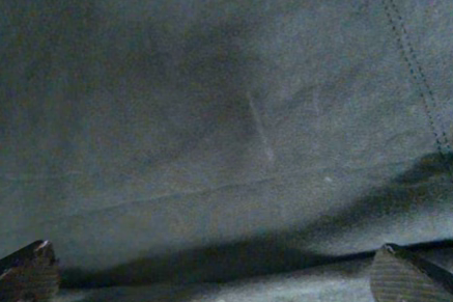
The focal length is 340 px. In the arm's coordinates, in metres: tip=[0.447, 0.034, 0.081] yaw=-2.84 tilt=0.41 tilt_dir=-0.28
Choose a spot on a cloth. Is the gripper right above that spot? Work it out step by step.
Cloth: pixel (204, 114)
Spot straight below the gripper: (273, 169)
Gap right in the image ≈ -0.039 m
Gap up in the image ≈ 0.027 m
Image right, in the arm's axes = (cos(yaw), sin(yaw)) = (cos(-2.84), sin(-2.84)) = (-0.955, -0.297)
Image up, in the arm's axes = (-sin(yaw), cos(yaw)) = (0.297, -0.955)
Move = gap right · image right + gap up · image up = -0.039 · (-0.955, -0.297) + 0.027 · (0.297, -0.955) = (0.045, -0.014) m
New position = tip + move = (0.447, 0.034) + (0.045, -0.014) = (0.492, 0.020) m
Distance to move = √(0.045² + (-0.014)²) = 0.047 m
Lined up (within 0.02 m)? 0.047 ≥ 0.02, so no
